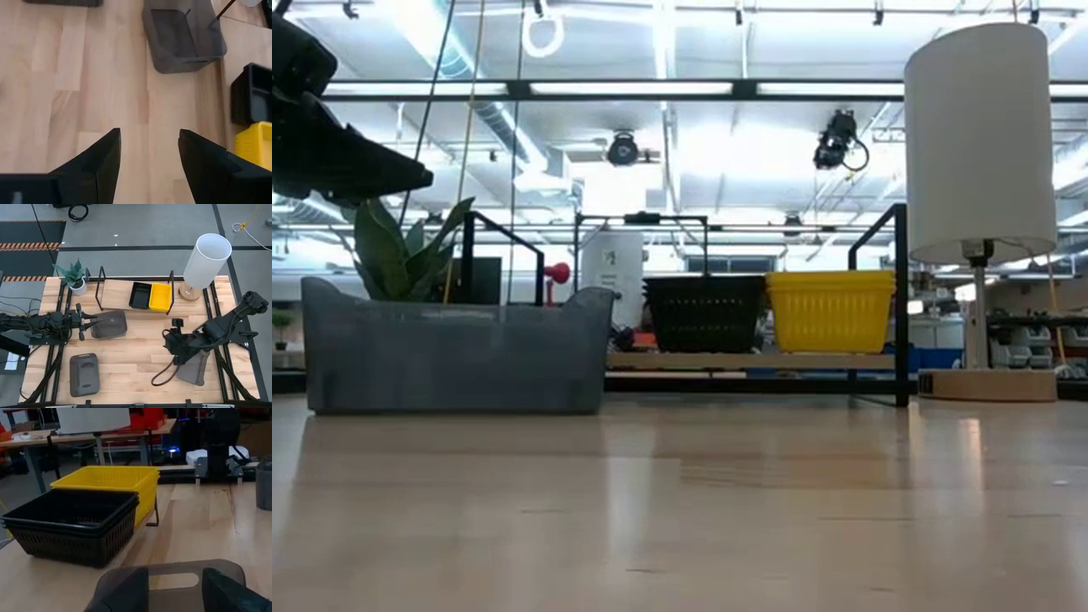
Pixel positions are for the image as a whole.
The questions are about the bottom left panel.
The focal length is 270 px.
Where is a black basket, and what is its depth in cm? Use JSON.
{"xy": [75, 525], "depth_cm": 30.9}
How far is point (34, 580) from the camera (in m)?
0.335
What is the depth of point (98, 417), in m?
0.572
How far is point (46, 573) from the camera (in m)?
0.345
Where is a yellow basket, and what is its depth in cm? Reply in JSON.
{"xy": [112, 480], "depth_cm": 50.8}
